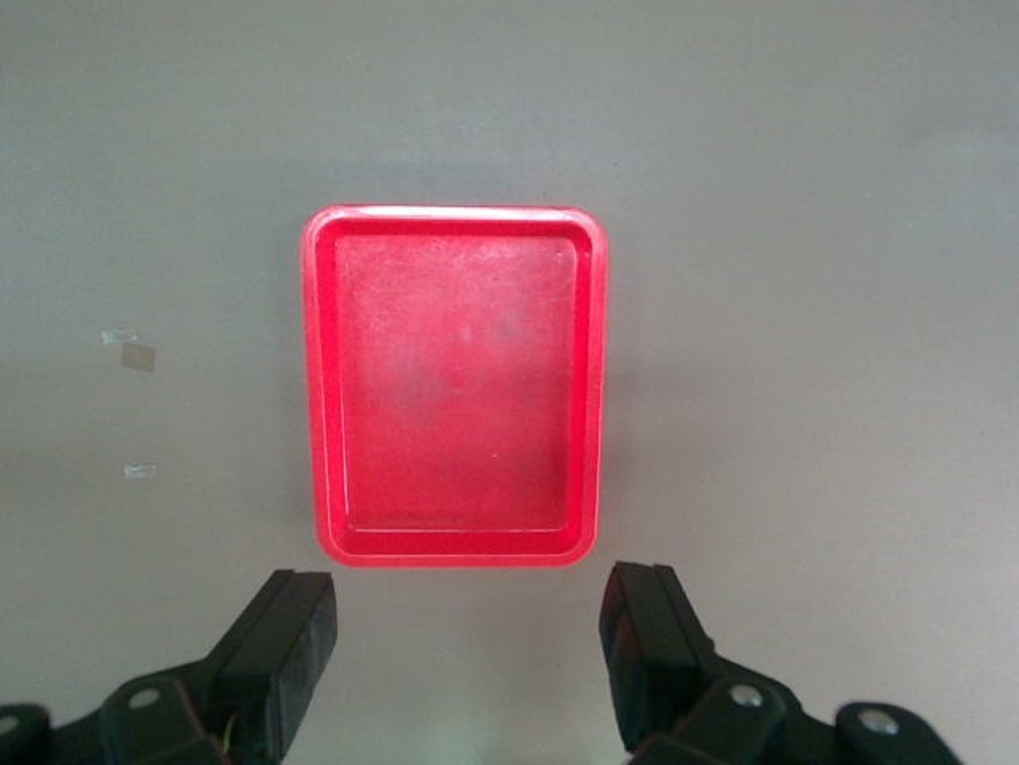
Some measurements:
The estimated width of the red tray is 26.2 cm.
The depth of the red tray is 56.9 cm.
